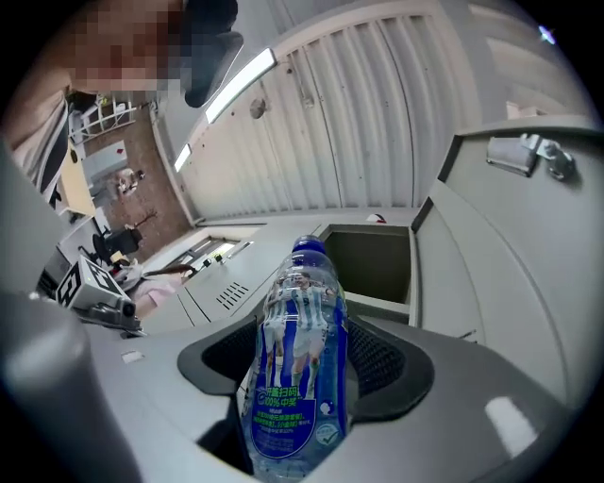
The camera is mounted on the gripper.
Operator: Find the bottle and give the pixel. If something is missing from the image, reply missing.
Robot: (296, 369)
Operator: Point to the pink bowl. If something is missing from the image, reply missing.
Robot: missing
